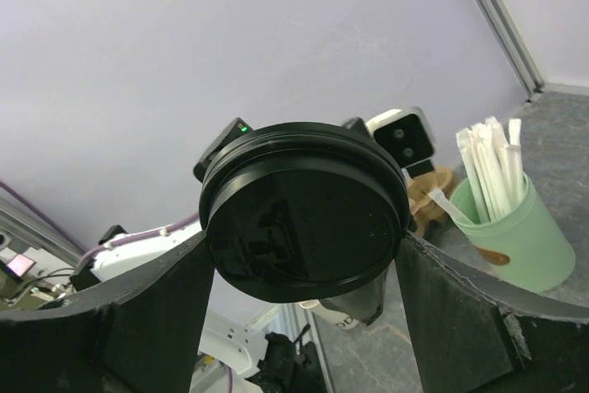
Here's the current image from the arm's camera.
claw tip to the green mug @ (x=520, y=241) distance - 400 mm.
